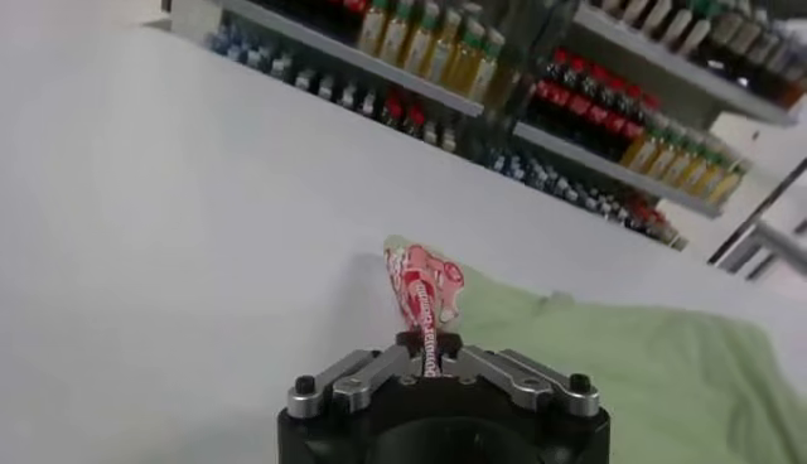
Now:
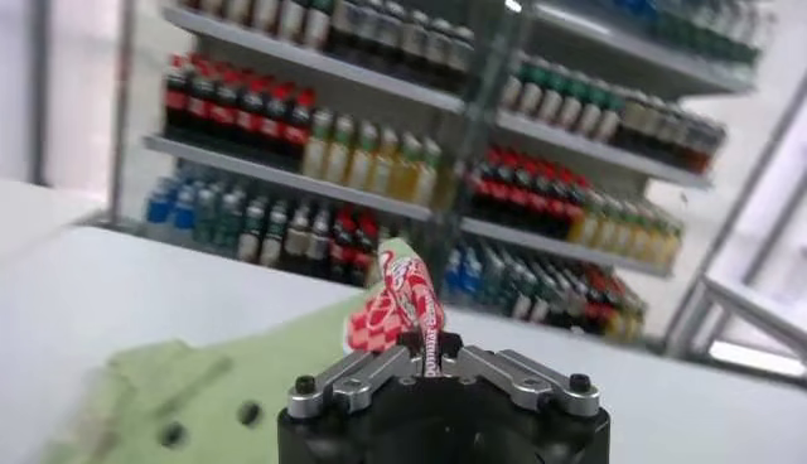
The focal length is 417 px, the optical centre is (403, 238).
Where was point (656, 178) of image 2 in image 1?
[730, 109]
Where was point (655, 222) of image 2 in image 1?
[717, 156]
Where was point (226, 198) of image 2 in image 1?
[274, 64]
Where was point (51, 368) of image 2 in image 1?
[143, 133]
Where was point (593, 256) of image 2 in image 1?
[642, 183]
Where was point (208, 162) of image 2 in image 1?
[258, 20]
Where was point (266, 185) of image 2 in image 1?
[317, 56]
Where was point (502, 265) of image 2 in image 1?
[546, 178]
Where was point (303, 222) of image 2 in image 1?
[349, 102]
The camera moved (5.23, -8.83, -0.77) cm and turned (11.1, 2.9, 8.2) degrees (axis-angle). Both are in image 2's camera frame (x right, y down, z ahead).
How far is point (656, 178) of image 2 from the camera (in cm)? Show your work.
Match in image 1: (730, 109)
Lens distortion: small
Corrected for the turn = (730, 109) rotated by (-11.1, -2.9, -8.2) degrees = (669, 157)
Disparity in y = 157 - 178 = -21 px
Pixels from centre = 157 - 238 = -81 px
Depth = (focal length * move down - pixels from centre * move ahead) / disparity = (417 * (-8.83) - (-81) * (-0.77)) / (-21) = (-3682.11 - 62.37) / (-21) = -3744.48 / (-21) = 178.3 cm
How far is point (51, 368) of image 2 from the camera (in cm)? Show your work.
Match in image 1: (143, 133)
Lens distortion: small
Corrected for the turn = (143, 133) rotated by (-11.1, -2.9, -8.2) degrees = (112, 253)
Disparity in y = 253 - 368 = -115 px
Pixels from centre = 253 - 238 = 15 px
Depth = (focal length * move down - pixels from centre * move ahead) / disparity = (417 * (-8.83) - 15 * (-0.77)) / (-115) = (-3682.11 - (-11.55)) / (-115) = -3670.56 / (-115) = 31.9 cm
